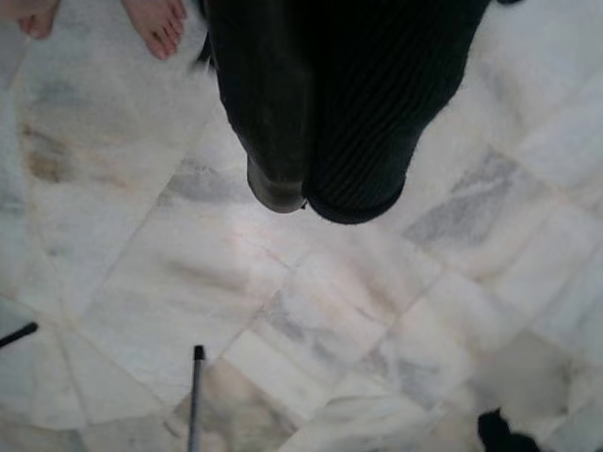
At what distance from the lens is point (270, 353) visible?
87.6 cm

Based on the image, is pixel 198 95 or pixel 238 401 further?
pixel 238 401

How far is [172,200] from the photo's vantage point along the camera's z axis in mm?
733

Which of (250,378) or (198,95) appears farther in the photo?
(250,378)

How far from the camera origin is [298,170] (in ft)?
0.228

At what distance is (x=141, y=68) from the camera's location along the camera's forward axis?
627 millimetres

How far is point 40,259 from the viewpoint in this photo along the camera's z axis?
2.573 ft

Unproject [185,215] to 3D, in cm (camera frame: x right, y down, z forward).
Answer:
(-23.1, -3.9, 74.3)

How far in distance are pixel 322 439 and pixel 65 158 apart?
0.901 metres

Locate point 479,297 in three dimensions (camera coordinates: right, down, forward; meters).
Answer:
(0.394, 0.138, 0.827)

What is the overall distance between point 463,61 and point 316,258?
2.337ft

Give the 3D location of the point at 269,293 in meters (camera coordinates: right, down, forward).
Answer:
(-0.068, 0.127, 0.811)

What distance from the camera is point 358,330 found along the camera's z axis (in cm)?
85.4

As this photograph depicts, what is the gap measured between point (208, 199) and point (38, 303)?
474mm

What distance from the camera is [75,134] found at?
0.671m

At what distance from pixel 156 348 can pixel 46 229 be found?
0.351 meters

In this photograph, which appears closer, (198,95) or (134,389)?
(198,95)

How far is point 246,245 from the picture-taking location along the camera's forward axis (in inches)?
30.16

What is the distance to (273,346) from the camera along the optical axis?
2.847 ft

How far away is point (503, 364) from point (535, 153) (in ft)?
1.703

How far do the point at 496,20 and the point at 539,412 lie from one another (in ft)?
3.101
